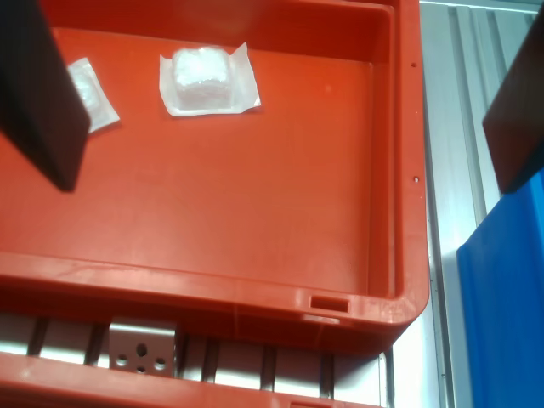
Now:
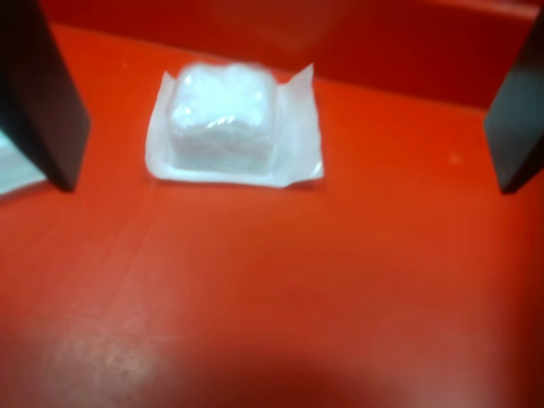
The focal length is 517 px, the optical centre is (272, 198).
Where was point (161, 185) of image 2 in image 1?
[175, 119]
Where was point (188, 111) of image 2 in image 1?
[185, 76]
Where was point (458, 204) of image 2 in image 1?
[331, 111]
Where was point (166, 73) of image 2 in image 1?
[161, 56]
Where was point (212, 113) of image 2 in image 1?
[199, 76]
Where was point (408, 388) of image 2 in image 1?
[313, 194]
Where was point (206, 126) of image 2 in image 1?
[197, 83]
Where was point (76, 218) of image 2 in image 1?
[133, 141]
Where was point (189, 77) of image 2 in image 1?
[181, 57]
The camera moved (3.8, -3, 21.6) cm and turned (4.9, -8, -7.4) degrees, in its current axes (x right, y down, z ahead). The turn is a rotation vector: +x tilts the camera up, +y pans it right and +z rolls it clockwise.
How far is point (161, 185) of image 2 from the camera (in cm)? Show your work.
Match in image 1: (175, 119)
Lens distortion: small
Corrected for the turn = (175, 119) rotated by (-4.9, 8, 7.4) degrees = (257, 158)
Disparity in x = 257 - 161 = 96 px
Pixels from centre = 257 - 272 = -15 px
Depth = (focal length * move right - pixels from centre * move ahead) / disparity = (517 * 3.8 - (-15) * 21.6) / 96 = (1964.6 - (-324)) / 96 = 2288.6 / 96 = 23.8 cm
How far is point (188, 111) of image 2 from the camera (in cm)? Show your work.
Match in image 1: (185, 76)
Lens distortion: small
Corrected for the turn = (185, 76) rotated by (-4.9, 8, 7.4) degrees = (272, 118)
Disparity in x = 272 - 188 = 84 px
Pixels from centre = 272 - 272 = 0 px
Depth = (focal length * move right - pixels from centre * move ahead) / disparity = (517 * 3.8 - 0 * 21.6) / 84 = (1964.6 - 0) / 84 = 1964.6 / 84 = 23.4 cm
